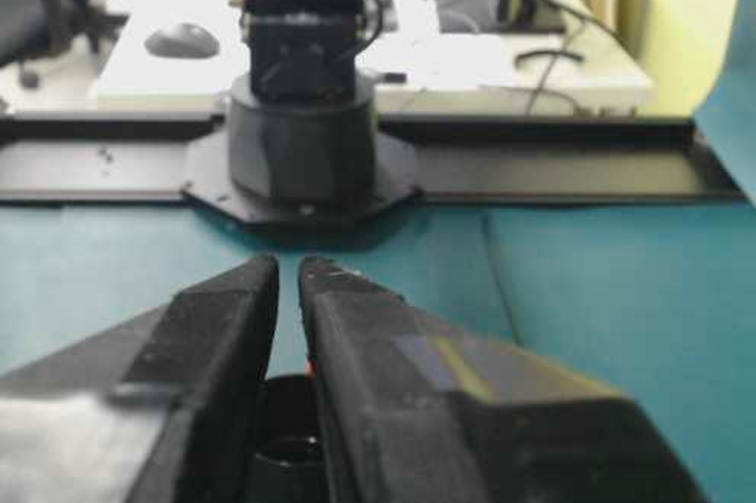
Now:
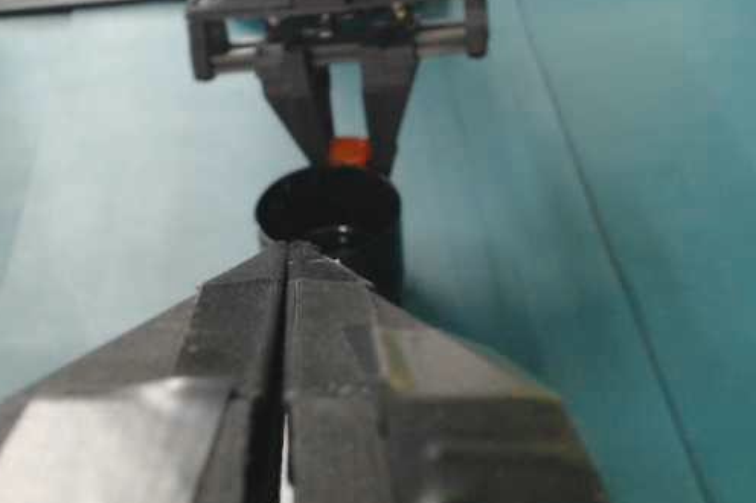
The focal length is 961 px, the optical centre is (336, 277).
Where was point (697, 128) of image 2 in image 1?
[646, 371]
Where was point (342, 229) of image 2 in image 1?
[306, 442]
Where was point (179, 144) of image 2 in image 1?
hidden
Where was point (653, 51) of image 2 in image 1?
[607, 295]
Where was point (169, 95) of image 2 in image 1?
[147, 296]
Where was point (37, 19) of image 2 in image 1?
[27, 211]
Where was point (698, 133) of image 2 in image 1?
[647, 376]
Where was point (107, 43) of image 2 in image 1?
[92, 240]
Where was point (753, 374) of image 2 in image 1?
out of view
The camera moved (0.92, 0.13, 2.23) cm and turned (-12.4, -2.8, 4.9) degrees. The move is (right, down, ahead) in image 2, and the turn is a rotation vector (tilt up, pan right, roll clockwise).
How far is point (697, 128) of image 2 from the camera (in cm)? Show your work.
Same point in image 1: (646, 371)
Lens distortion: small
Corrected for the turn = (646, 371) rotated by (12.4, 2.8, -4.9) degrees = (699, 133)
Shift in y = 133 - 128 = 5 px, too small to triangulate
Depth by eye ~ 61.1 cm
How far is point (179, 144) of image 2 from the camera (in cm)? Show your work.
Same point in image 1: hidden, so can't triangulate
Depth by eye ~ 64.3 cm
